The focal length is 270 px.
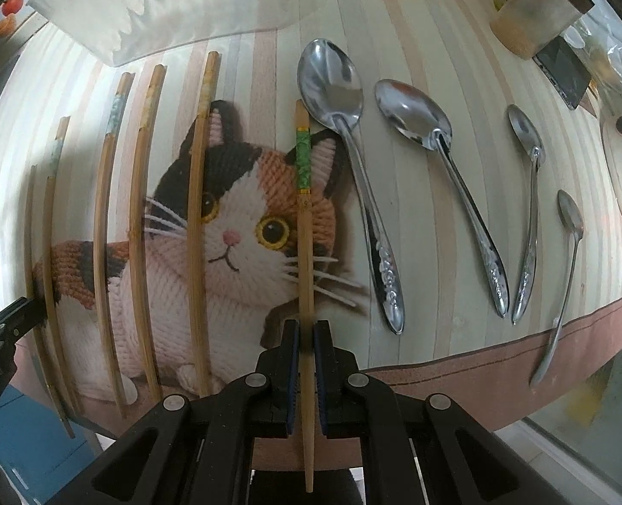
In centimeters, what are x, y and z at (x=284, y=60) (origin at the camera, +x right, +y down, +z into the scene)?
(-1.5, -11.4, 12.7)

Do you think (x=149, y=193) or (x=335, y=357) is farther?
(x=149, y=193)

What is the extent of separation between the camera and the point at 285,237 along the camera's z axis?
0.418ft

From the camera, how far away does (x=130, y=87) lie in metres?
0.121

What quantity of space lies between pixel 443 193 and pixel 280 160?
0.089 metres

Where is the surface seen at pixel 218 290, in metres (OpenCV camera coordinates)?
(-0.046, 0.019, 0.126)

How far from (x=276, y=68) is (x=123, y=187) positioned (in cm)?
11.2

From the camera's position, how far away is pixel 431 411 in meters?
0.059

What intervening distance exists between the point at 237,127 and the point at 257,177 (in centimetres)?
3.2

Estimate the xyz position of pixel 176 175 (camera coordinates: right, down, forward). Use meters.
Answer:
(-0.071, -0.041, 0.124)

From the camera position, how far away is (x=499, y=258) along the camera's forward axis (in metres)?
0.125

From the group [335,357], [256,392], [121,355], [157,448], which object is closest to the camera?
[157,448]

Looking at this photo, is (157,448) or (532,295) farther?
(532,295)

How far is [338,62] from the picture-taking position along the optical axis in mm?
121

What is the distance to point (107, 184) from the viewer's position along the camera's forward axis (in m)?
0.121

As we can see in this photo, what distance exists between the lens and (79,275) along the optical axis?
0.117 meters

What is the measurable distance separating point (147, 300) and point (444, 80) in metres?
0.222

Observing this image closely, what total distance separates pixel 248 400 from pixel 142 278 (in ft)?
0.318

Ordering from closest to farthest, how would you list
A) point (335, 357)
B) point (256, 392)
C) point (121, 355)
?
point (256, 392) → point (335, 357) → point (121, 355)

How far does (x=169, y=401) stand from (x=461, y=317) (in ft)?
0.475

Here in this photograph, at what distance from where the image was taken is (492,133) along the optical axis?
13.3 centimetres

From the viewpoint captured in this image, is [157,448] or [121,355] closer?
[157,448]

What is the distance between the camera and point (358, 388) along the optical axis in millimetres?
72
